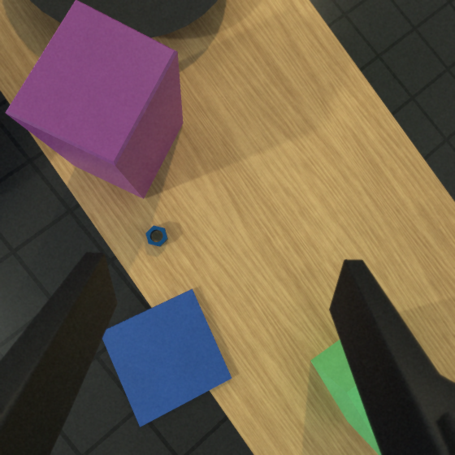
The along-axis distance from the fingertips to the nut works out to 9.9 centimetres.
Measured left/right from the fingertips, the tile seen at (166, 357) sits 4.0 centimetres to the left.
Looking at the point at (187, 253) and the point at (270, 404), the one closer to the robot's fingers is the point at (187, 253).
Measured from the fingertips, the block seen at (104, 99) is 10.1 centimetres away.
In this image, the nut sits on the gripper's left.
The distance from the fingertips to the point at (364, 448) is 20.6 centimetres.
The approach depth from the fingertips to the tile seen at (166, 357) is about 5.1 centimetres.
